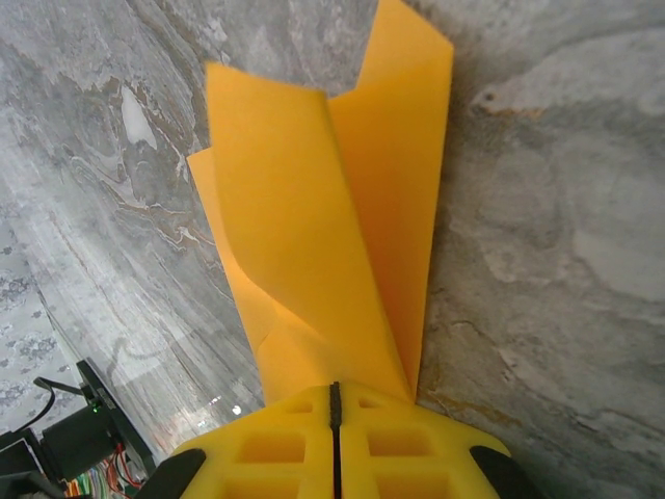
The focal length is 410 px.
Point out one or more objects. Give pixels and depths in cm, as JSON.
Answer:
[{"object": "orange paper", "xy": [322, 219], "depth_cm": 7.2}, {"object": "gray stone table", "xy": [541, 238], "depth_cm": 4.9}]

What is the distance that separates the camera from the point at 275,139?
2.85 inches

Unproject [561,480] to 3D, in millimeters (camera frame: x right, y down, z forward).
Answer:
(34, 35, 60)

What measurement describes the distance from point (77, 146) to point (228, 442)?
0.167 metres

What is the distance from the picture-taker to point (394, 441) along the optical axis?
0.233ft

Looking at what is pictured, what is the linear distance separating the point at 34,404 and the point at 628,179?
0.888m

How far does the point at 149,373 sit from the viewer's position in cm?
25.0

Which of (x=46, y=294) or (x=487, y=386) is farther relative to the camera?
(x=46, y=294)

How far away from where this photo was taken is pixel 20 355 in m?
0.652

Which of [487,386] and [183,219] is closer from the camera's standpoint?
[487,386]

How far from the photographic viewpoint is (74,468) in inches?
16.29

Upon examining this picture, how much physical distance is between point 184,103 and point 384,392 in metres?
0.081

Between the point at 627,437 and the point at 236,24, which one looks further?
the point at 236,24

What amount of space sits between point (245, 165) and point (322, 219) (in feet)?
0.071

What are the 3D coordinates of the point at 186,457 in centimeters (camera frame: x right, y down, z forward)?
(-2.2, 3.1, 6.1)

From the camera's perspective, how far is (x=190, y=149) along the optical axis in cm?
10.4

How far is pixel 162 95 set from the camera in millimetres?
104

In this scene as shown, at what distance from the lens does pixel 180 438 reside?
0.256m
